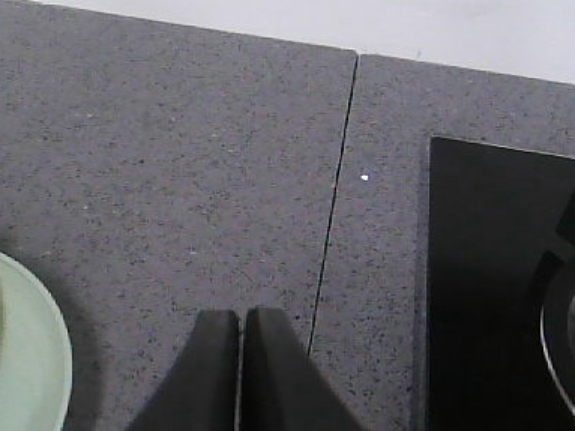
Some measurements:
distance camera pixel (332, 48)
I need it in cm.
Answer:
Maybe 61.7cm.
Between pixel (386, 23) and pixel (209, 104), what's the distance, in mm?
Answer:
The distance is about 163mm.
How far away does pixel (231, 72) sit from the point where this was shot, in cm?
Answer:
It's about 58.0cm away.
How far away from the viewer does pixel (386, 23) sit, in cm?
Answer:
Its depth is about 59.7cm.
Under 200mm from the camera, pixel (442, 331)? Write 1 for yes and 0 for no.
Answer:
0
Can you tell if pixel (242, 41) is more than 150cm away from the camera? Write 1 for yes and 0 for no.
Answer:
0
